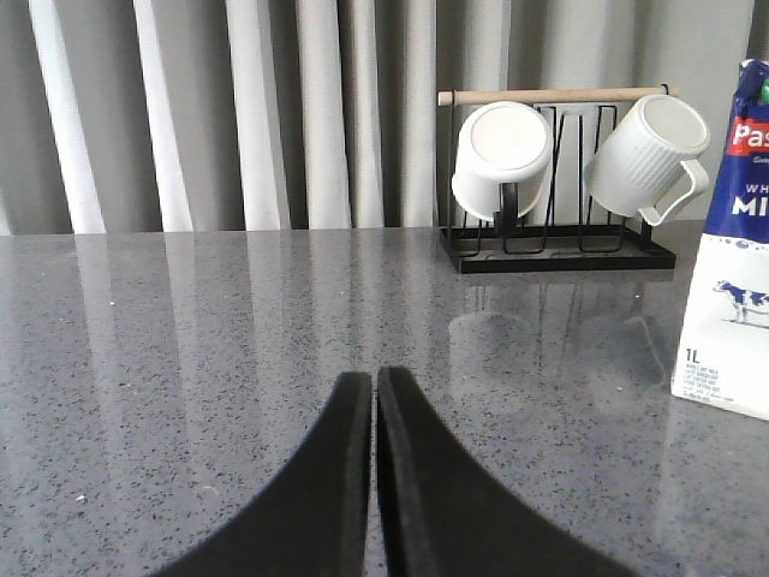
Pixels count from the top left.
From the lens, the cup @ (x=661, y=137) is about 0.542 meters away.
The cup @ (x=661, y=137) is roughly 0.097 meters across.
